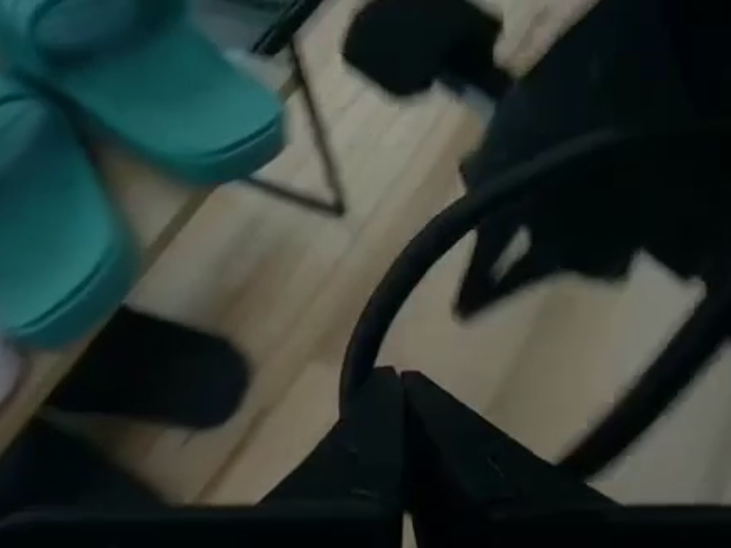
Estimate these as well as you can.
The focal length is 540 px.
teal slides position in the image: 29,200
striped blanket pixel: can't see any striped blanket
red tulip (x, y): no red tulip in view
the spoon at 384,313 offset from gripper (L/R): no spoon in this image
